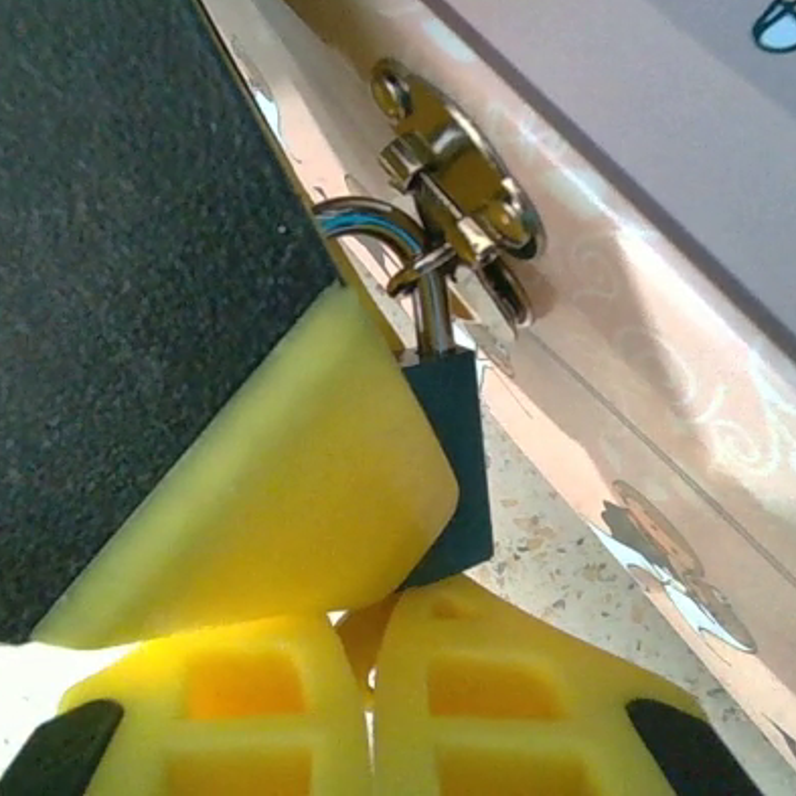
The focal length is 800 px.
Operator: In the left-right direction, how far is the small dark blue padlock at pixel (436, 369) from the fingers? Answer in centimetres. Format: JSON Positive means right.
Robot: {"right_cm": 0.6}
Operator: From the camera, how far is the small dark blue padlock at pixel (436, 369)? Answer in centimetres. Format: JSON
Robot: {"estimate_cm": 8.3}
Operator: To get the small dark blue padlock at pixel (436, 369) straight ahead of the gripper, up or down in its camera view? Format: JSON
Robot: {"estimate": "up"}
